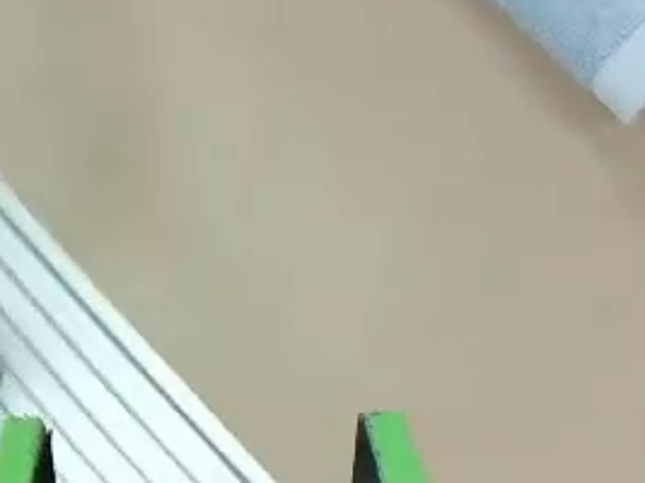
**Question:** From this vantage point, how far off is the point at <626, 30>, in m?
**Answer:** 0.288 m.

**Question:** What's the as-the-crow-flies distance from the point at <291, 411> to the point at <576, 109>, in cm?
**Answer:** 16.6 cm.

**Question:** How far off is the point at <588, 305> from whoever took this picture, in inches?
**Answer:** 12.1 in.

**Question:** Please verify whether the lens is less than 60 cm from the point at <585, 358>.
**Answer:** Yep.

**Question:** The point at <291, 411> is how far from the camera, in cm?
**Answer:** 36.0 cm.

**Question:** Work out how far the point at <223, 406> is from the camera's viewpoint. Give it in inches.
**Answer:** 14.6 in.

